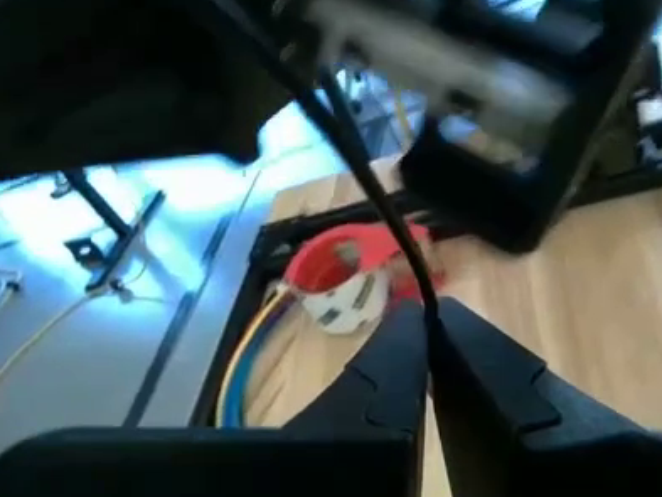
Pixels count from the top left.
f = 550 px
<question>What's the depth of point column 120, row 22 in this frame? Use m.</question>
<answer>Roughly 0.09 meters.</answer>
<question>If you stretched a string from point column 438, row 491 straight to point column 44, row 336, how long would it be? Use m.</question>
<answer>Roughly 2.62 meters.</answer>
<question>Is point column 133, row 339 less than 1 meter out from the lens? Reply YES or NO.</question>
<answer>NO.</answer>
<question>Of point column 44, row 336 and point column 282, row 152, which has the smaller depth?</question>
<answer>Point column 44, row 336.</answer>
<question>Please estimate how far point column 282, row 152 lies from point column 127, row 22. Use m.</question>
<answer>Roughly 2.91 meters.</answer>
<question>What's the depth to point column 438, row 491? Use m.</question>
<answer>Roughly 0.35 meters.</answer>
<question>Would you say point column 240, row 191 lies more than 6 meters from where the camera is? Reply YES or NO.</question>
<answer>NO.</answer>
